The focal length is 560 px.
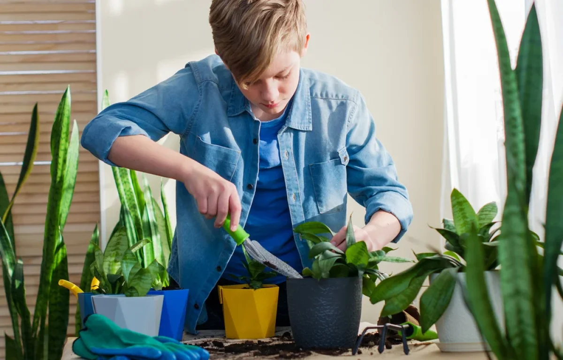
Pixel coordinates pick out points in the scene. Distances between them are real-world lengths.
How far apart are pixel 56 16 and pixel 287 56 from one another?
1.97 m

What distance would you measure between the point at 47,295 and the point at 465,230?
171cm

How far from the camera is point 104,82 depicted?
250cm

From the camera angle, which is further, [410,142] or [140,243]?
[410,142]

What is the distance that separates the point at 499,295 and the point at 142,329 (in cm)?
50

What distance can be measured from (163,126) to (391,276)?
2.24 ft

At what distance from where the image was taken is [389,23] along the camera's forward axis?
8.24 ft

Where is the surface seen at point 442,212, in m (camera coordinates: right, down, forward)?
(0.65, 0.13, 2.28)

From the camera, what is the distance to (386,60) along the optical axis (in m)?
2.52

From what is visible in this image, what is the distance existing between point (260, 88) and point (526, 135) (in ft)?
2.22

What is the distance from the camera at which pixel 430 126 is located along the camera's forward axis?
2.48 m

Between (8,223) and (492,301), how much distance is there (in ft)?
6.66

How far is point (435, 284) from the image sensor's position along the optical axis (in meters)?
0.73

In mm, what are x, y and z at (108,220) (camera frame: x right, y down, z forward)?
(-770, 178, 2488)

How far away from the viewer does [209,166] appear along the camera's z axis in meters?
1.25

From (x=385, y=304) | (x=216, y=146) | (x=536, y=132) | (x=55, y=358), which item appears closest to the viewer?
(x=536, y=132)

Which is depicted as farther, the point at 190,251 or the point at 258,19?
the point at 190,251

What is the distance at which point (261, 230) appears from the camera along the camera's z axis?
4.18 feet

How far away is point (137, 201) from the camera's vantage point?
7.66ft

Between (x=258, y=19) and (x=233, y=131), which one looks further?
(x=233, y=131)

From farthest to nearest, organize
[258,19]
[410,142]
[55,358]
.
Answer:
1. [410,142]
2. [55,358]
3. [258,19]

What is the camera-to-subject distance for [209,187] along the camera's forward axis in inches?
37.9

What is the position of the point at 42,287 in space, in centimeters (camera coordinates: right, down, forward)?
(-86, 39, 203)
